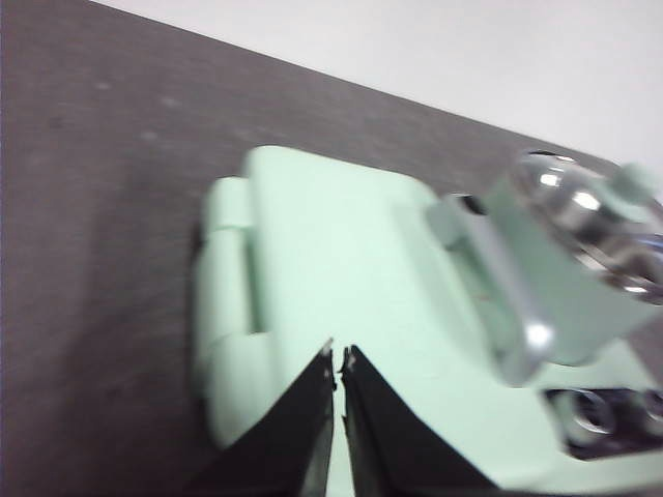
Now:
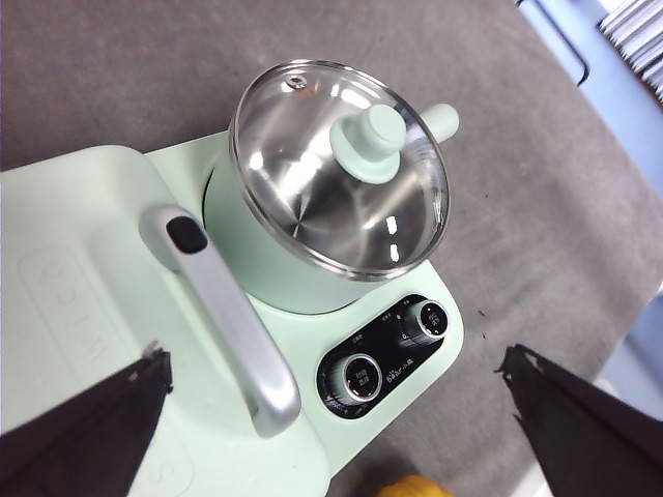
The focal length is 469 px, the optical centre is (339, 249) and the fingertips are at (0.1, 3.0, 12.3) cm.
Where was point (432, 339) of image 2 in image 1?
[655, 431]
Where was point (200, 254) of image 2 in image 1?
[485, 217]
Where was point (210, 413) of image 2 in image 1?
[461, 342]
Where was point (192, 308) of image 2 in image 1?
[456, 277]
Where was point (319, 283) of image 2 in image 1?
[577, 292]
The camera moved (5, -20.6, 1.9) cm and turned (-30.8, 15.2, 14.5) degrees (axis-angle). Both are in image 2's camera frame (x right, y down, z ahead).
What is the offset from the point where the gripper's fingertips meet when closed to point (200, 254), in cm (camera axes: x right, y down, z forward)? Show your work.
In image 1: (485, 217)
Lens distortion: small
Corrected for the turn = (485, 217) rotated by (30.8, -15.2, -14.5) degrees = (321, -94)
Disparity in y = -94 − 254 = -348 px
Pixels from centre = -94 − 249 = -343 px
Depth = (focal length × move down − pixels from centre × move ahead) ÷ disparity = (469 × (-20.6) − (-343) × 1.9) ÷ (-348) = (-9661.4 − (-651.7)) ÷ (-348) = -9009.7 ÷ (-348) = 25.9 cm
Right of the camera = (x − centre x) × depth ÷ focal length = (200 − 339) × 25.9 ÷ 469 = -7.7 cm
Down from the camera = (y − centre y) × depth ÷ focal length = (254 − 249) × 25.9 ÷ 469 = 0.3 cm
Offset = (right, down, depth) − fingertips = (-7.7, 0.3, 25.9) − (0.1, 3.0, 12.3) = (-7.8, -2.7, 13.6) cm
Between the fingers? no
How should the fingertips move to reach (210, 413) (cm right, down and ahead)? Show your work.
In image 1: (461, 342)
Lens distortion: small
Corrected for the turn = (461, 342) rotated by (30.8, -15.2, -14.5) degrees = (322, 66)
Disparity in y = 66 − 413 = -347 px
Pixels from centre = 66 − 249 = -183 px
Depth = (focal length × move down − pixels from centre × move ahead) ÷ disparity = (469 × (-20.6) − (-183) × 1.9) ÷ (-347) = (-9661.4 − (-347.7)) ÷ (-347) = -9313.7 ÷ (-347) = 26.8 cm
Right of the camera = (x − centre x) × depth ÷ focal length = (210 − 339) × 26.8 ÷ 469 = -7.4 cm
Down from the camera = (y − centre y) × depth ÷ focal length = (413 − 249) × 26.8 ÷ 469 = 9.4 cm
Offset = (right, down, depth) − fingertips = (-7.4, 9.4, 26.8) − (0.1, 3.0, 12.3) = (-7.5, 6.4, 14.5) cm
Between the fingers? no
